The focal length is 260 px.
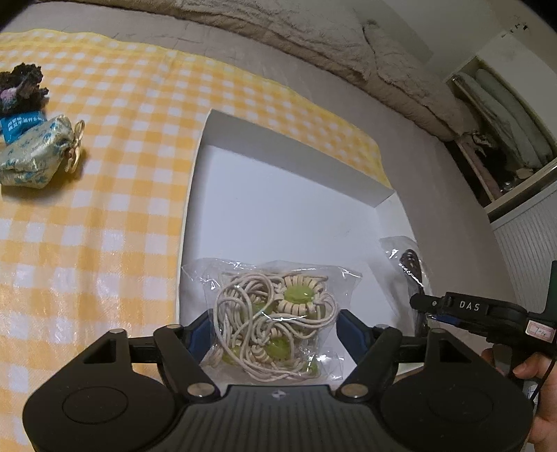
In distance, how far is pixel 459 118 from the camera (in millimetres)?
973

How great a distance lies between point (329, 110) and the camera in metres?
0.52

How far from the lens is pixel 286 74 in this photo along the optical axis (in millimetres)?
510

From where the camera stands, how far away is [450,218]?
25.61 inches

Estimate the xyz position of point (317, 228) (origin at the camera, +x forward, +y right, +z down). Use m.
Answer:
(0.313, 0.047, -0.030)

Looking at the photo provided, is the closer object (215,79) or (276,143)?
(276,143)

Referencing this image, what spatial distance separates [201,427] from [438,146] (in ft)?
4.45

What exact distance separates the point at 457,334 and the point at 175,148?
0.56 m

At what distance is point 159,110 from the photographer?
0.27 meters

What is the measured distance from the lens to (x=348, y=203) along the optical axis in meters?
0.38

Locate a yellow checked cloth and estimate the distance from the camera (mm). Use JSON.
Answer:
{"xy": [104, 208], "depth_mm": 188}

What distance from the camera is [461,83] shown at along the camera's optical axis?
0.98 m

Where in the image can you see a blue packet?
[21,127]

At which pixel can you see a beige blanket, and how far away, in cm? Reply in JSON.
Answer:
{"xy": [313, 45], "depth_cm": 61.2}

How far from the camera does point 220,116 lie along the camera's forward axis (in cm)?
24.9

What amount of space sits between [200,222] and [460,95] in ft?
5.76

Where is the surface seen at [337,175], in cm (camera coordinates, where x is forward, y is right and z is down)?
(35.0, 8.2, -11.1)

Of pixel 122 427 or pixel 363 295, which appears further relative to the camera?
pixel 363 295

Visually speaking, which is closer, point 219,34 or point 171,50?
point 171,50

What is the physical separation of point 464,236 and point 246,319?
79.9 cm

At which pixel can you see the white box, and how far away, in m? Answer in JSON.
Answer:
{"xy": [278, 139], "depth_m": 0.288}

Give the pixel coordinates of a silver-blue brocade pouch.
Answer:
(34, 156)
